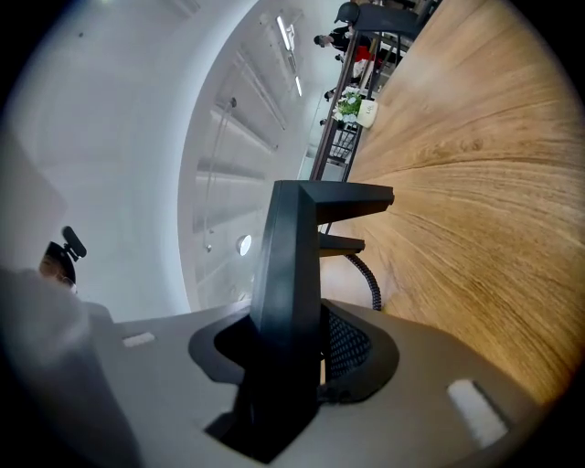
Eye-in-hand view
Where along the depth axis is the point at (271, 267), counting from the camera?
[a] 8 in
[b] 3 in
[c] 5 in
b
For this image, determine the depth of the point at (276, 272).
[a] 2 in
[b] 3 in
b
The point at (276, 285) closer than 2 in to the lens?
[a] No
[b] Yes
a
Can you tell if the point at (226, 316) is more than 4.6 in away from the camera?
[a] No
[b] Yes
a
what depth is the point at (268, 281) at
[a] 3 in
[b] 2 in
a
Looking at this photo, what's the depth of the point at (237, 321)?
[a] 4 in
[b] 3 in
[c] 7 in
b
